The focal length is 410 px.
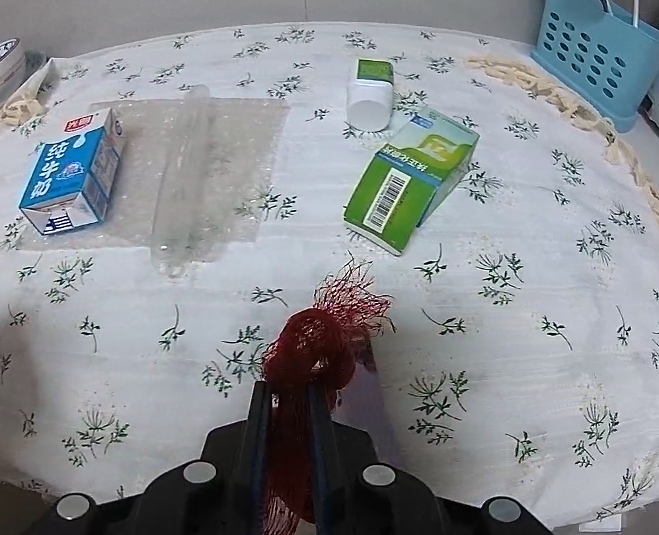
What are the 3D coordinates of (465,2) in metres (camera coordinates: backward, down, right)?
(-0.441, -0.355, 0.188)

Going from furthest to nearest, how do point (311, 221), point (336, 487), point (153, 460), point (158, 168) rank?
point (158, 168), point (311, 221), point (153, 460), point (336, 487)

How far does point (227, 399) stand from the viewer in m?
0.224

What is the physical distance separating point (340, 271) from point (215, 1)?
1.419 ft

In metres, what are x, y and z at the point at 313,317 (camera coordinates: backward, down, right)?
(-0.127, 0.016, -0.005)

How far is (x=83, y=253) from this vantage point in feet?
0.927

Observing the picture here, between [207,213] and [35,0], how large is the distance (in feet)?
1.658

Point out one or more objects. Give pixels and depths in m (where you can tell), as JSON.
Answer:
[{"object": "blue utensil holder", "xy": [594, 57], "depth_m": 0.346}, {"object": "green carton", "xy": [409, 176], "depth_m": 0.255}, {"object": "red mesh net", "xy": [316, 341]}, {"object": "white bottle", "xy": [371, 94], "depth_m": 0.321}]

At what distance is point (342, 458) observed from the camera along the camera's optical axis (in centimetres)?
8.6

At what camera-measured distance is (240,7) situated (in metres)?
0.460

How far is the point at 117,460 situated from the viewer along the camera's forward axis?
0.642 feet

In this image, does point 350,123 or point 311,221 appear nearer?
point 311,221

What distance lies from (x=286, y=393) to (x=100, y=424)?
170 mm

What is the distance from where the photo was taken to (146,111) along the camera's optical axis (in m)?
0.370

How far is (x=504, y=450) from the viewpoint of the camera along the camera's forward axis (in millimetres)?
205

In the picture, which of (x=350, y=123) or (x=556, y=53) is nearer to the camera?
(x=350, y=123)

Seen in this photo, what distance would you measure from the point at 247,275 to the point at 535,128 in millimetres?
320

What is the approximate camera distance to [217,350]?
240 millimetres
